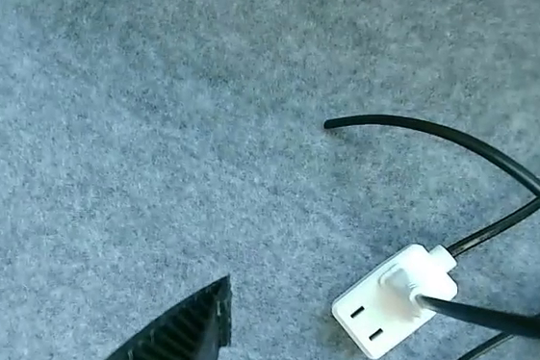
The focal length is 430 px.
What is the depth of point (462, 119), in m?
0.198
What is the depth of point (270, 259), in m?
0.212
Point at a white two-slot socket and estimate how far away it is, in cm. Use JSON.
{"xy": [375, 314], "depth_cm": 18.5}
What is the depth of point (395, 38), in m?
0.204
